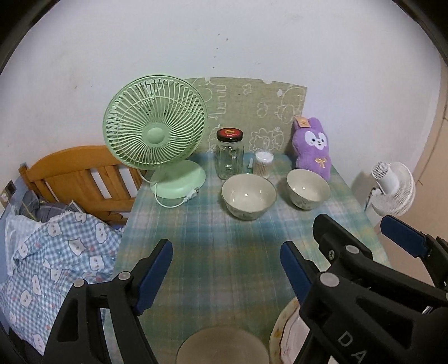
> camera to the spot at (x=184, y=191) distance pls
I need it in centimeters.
45.8 cm
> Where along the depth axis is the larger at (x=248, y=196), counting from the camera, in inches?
16.7 in
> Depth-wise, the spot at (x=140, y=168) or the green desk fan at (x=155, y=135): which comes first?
the green desk fan at (x=155, y=135)
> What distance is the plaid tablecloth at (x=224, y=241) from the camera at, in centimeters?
36.7 cm
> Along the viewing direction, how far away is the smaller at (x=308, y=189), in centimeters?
44.1 cm
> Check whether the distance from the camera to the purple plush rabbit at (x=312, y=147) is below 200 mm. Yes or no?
no
